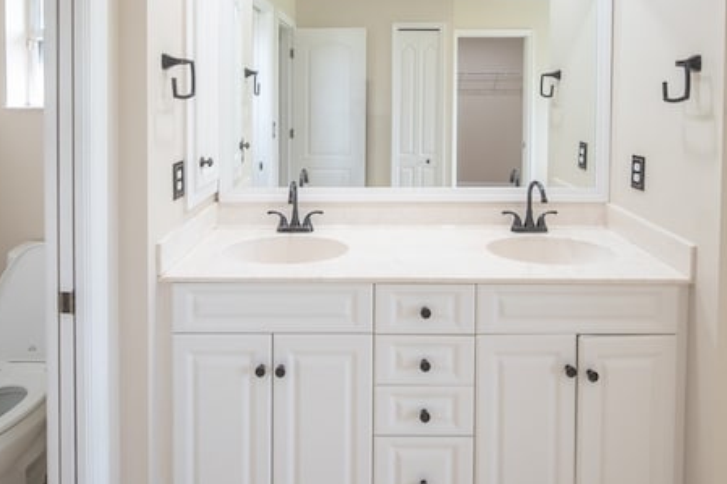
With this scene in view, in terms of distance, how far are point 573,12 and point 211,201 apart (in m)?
1.51

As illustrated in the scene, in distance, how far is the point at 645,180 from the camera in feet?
7.56

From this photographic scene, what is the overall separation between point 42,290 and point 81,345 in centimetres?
74

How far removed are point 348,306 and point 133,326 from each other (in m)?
0.58

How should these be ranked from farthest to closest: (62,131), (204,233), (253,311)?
(204,233), (253,311), (62,131)

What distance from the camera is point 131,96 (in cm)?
181

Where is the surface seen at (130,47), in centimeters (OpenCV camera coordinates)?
(-60, -50, 179)

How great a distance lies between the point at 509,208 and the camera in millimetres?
2705

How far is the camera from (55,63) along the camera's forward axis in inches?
65.5

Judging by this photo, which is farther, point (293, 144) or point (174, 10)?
point (293, 144)

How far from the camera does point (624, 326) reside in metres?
2.01

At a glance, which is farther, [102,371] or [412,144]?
[412,144]

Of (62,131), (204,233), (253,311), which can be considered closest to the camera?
(62,131)

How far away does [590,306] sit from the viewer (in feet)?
6.55

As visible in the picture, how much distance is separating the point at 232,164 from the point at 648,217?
4.87 ft

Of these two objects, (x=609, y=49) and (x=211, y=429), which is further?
(x=609, y=49)

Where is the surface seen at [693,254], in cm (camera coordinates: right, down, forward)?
(91, 3, 195)

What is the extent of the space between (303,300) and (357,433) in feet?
1.34

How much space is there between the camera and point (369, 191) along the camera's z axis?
8.84 feet

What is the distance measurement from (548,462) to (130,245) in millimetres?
1309

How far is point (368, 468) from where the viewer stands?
2.05m

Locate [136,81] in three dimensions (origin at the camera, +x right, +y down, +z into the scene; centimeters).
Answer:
(-59, -41, 181)

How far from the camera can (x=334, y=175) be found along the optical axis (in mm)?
2711
